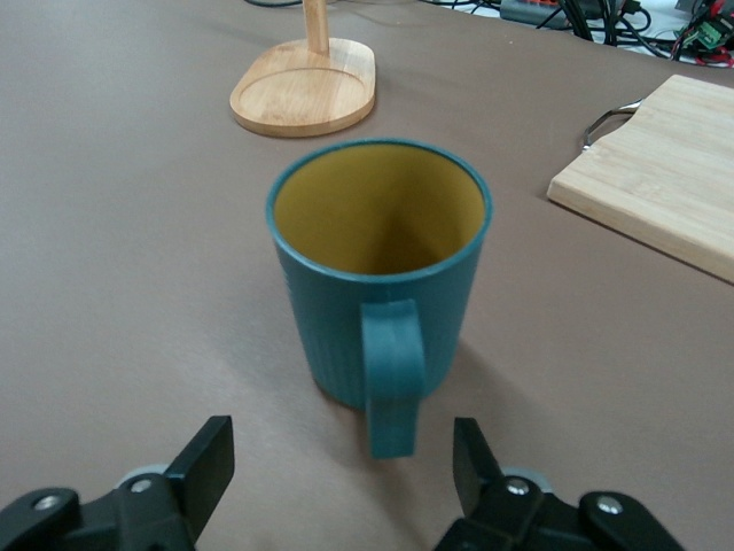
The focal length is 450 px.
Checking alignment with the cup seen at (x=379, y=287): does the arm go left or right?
Right.
